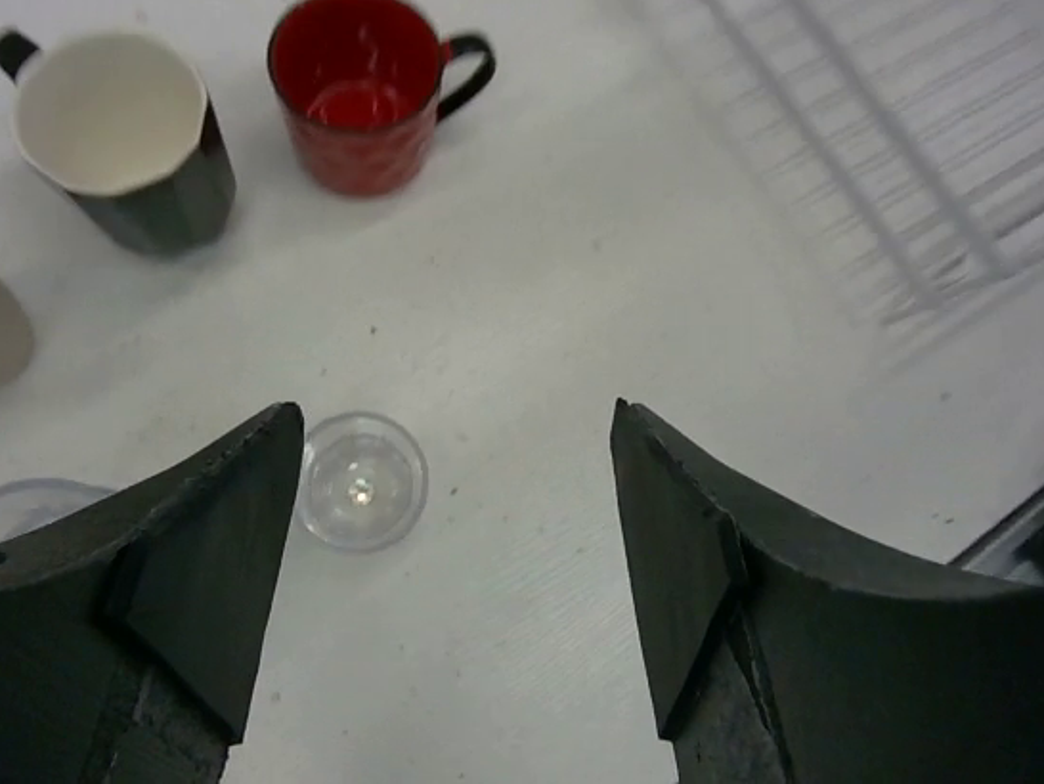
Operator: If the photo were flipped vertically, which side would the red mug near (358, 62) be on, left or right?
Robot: left
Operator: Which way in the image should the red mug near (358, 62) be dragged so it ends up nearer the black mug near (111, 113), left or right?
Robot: left
